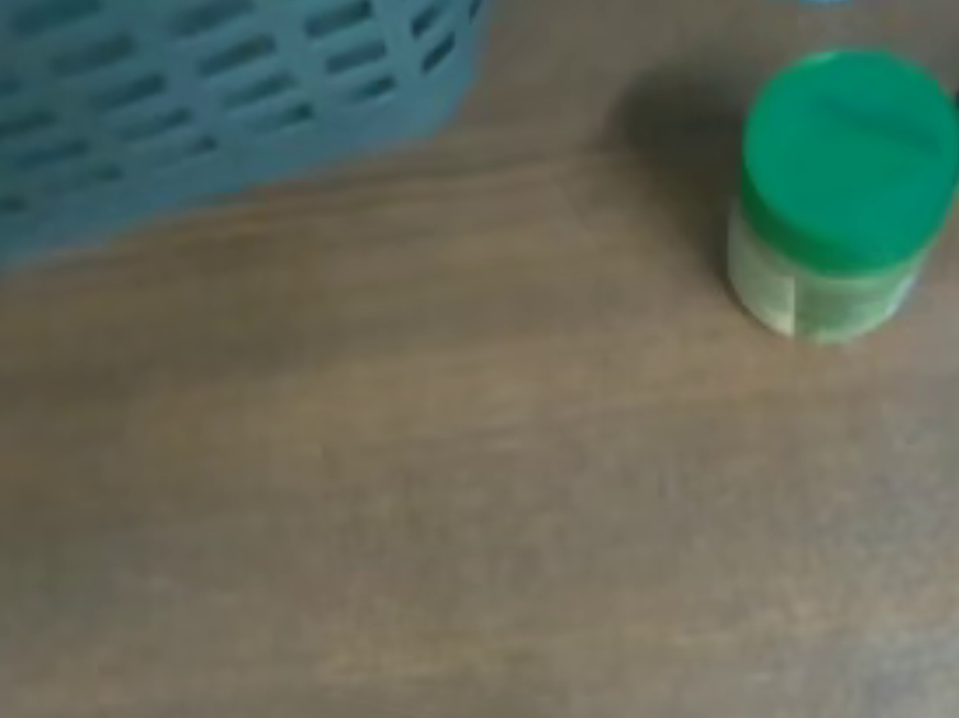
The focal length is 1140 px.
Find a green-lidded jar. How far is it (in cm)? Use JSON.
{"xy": [852, 145], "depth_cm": 34.0}
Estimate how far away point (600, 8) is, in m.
0.462
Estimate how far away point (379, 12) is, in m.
0.360
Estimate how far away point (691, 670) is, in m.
0.382
